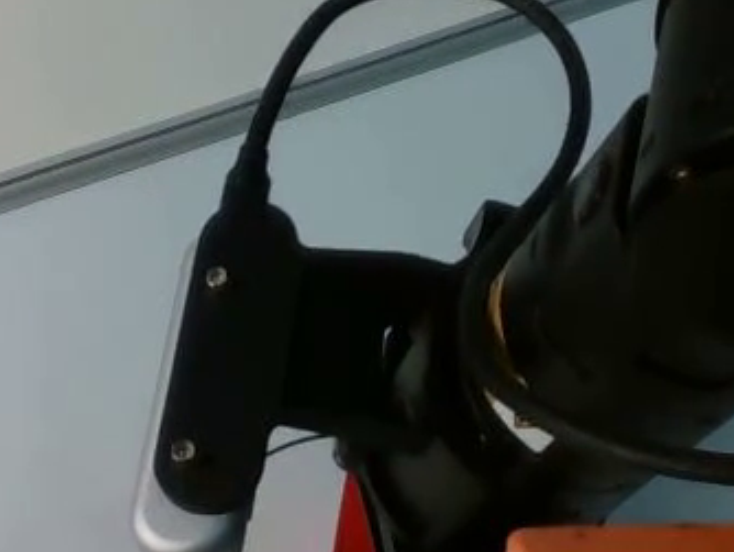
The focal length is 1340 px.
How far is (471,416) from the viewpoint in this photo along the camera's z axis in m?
0.30

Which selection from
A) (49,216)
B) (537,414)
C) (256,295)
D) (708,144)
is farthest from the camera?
(49,216)

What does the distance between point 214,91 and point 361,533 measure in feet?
0.76

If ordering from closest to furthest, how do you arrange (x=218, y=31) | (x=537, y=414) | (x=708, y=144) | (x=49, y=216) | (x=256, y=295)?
1. (x=708, y=144)
2. (x=537, y=414)
3. (x=256, y=295)
4. (x=49, y=216)
5. (x=218, y=31)

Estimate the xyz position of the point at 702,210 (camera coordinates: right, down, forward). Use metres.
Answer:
(0.053, -0.010, 0.217)

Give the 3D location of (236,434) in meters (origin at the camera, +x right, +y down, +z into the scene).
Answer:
(-0.029, 0.035, 0.293)

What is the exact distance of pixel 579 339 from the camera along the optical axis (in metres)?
0.26

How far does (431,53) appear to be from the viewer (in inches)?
22.23

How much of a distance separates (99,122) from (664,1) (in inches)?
13.00

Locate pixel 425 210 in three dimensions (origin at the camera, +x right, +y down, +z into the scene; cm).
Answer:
(2.3, -2.5, 52.3)

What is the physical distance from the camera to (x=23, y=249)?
1.656 ft

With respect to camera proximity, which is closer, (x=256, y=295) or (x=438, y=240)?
(x=256, y=295)

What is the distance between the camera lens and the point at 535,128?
1.794 ft

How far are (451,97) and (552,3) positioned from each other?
0.07 m

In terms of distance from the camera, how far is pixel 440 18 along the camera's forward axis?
579mm

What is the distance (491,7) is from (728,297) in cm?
37.6

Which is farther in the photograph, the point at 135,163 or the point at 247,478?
the point at 135,163

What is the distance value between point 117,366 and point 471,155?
164 mm

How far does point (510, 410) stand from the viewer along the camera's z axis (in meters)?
0.28

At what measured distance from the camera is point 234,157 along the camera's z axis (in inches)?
20.93

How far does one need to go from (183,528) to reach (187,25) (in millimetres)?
331

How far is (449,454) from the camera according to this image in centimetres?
31.1

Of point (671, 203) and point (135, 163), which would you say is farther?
point (135, 163)
